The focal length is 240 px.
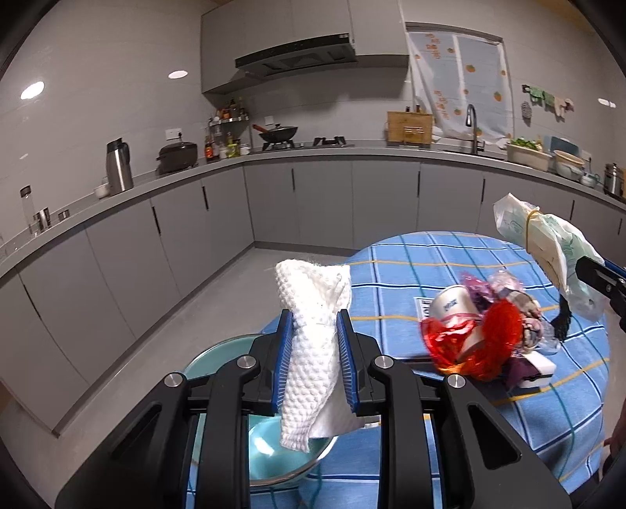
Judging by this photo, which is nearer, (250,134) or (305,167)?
(305,167)

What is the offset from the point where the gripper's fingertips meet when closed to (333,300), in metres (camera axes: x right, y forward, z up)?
(0.011, 0.002, 0.011)

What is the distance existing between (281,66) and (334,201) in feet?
4.28

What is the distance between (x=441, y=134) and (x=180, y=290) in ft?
7.21

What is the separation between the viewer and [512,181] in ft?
3.53

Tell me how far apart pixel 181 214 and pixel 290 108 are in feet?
4.55

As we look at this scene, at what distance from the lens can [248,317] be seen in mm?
1265

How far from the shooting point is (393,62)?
1.31 meters

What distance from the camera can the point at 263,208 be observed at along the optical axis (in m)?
1.80

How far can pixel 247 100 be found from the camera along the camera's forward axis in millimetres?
1943

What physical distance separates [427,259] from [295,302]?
428mm

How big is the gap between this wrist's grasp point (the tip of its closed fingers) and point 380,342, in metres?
0.19

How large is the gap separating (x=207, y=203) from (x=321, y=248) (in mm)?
872

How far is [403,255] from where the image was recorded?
48.8 centimetres

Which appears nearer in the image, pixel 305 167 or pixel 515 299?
pixel 515 299

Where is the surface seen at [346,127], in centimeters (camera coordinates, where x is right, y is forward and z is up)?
(27.9, 180.8, 109.0)

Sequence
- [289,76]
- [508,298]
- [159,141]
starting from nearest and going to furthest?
[508,298] < [159,141] < [289,76]

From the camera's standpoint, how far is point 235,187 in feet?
5.38

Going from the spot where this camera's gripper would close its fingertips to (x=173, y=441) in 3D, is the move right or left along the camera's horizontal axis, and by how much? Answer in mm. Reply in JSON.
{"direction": "left", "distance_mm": 37}

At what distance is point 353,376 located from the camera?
7.5cm

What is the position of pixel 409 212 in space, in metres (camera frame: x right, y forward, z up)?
(0.611, 1.440, 0.291)

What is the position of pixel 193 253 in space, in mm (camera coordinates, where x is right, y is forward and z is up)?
(-733, 1351, 23)

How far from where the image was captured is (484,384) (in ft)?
0.66

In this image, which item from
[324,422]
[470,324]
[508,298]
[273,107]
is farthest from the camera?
[273,107]

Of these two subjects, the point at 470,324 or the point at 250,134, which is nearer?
the point at 470,324

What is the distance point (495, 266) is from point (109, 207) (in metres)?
1.36

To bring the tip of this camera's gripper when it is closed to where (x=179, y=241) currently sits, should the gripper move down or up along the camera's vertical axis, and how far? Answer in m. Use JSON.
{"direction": "up", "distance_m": 0.128}
